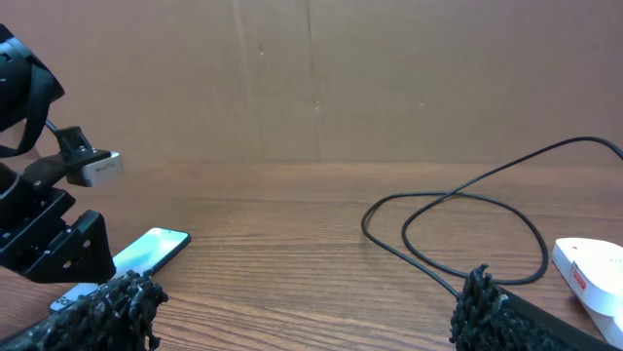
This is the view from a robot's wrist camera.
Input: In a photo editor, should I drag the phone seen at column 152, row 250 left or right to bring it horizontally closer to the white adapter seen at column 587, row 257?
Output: right
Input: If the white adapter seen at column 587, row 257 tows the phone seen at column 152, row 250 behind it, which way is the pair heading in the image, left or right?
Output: right
